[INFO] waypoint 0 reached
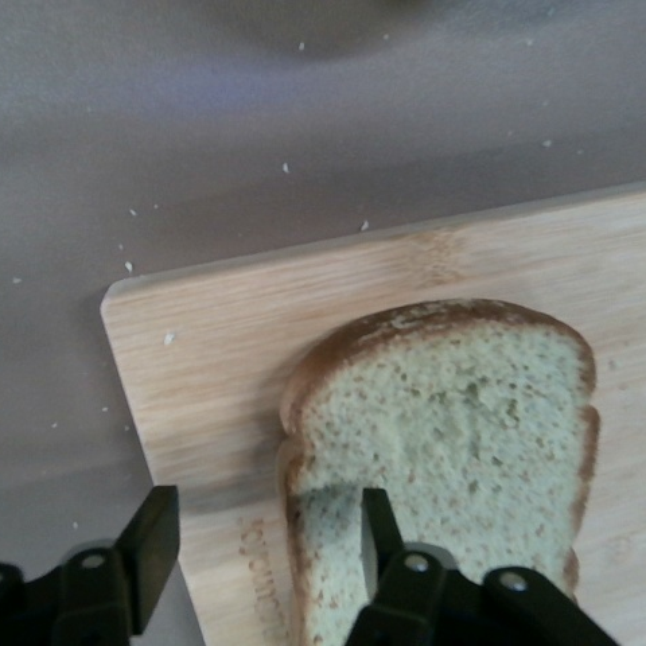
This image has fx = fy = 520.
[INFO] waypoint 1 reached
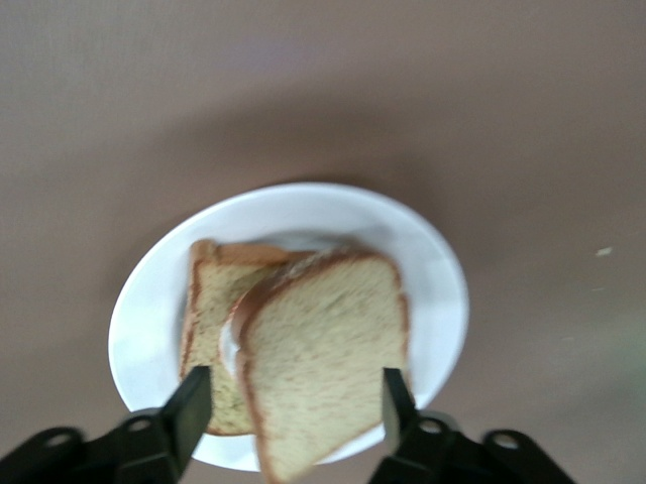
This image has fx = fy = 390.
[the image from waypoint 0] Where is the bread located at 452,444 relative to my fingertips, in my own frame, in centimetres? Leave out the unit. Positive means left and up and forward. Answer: [-5.6, +2.2, +0.1]
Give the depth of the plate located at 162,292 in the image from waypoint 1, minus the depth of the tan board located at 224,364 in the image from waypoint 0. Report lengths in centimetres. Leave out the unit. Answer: 6.5
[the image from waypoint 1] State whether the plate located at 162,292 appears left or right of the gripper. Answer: left
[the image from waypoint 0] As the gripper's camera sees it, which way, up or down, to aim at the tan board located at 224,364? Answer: up
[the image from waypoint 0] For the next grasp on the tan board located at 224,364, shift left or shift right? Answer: left
